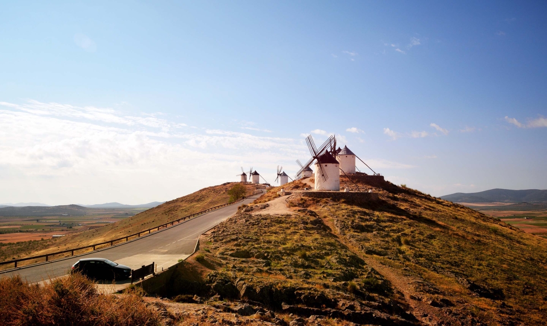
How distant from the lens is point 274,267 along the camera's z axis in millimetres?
23438

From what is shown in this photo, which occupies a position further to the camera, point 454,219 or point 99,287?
point 454,219

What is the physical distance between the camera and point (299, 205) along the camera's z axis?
44.3 meters

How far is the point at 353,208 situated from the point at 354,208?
0.20 m

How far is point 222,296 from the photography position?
18484mm

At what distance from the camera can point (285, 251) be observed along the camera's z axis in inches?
1047

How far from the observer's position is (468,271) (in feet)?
92.5

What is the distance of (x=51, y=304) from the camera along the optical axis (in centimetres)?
947

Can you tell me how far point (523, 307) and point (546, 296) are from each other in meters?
4.57

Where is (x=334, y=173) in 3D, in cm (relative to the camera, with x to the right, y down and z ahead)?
(989, 162, 4969)

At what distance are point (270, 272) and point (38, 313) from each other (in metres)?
15.2

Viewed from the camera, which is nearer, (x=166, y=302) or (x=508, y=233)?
(x=166, y=302)

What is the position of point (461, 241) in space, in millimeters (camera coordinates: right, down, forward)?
(21832, 9081, 35688)

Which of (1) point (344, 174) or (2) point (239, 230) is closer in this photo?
(2) point (239, 230)

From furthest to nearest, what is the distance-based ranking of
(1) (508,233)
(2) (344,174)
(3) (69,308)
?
(2) (344,174), (1) (508,233), (3) (69,308)

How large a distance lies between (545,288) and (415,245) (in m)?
10.9

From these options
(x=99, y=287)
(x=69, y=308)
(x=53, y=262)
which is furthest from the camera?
(x=53, y=262)

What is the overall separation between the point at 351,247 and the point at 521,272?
16.3 metres

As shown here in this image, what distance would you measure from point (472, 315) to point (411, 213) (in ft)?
78.5

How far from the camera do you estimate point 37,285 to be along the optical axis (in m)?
10.3

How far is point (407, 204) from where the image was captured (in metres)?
48.3

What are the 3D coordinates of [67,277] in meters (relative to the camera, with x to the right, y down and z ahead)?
(-7.67, 4.28, 11.48)

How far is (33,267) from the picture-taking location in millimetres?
20609
